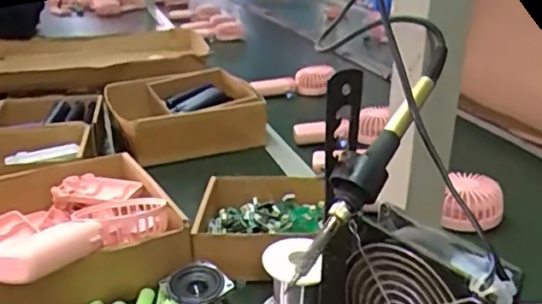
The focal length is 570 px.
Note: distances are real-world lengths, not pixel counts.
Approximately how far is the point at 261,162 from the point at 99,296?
0.385 meters

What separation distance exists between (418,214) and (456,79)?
11.9 centimetres

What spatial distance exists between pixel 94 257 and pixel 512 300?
0.322 metres

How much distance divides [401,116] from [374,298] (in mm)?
135

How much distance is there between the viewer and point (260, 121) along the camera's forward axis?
32.88 inches

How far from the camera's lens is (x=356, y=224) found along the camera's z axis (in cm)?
42.4

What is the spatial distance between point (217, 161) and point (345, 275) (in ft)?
1.412

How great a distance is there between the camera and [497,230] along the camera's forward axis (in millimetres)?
661

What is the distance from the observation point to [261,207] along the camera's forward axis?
626 millimetres

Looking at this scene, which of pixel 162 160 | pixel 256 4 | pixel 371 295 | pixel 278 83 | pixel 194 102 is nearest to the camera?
pixel 371 295

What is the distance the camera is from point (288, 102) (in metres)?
1.175

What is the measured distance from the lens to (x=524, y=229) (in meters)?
0.671

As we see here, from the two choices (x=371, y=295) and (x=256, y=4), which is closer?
(x=371, y=295)

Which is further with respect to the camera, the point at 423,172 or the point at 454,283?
the point at 423,172

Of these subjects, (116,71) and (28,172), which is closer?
(28,172)

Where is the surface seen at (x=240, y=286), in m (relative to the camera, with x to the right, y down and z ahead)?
(-0.029, 0.130, 0.551)

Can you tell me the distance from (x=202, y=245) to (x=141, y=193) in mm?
110

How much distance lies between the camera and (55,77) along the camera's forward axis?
1.204m

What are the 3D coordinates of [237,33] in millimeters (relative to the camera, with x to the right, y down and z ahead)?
(-97, -341, 1651)

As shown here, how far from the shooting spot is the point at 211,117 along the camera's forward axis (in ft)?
2.673

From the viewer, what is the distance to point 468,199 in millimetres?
651

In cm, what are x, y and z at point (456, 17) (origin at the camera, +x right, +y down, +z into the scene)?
(13.5, -9.8, 41.9)

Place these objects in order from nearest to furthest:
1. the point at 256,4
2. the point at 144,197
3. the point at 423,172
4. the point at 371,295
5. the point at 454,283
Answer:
the point at 454,283, the point at 371,295, the point at 423,172, the point at 144,197, the point at 256,4
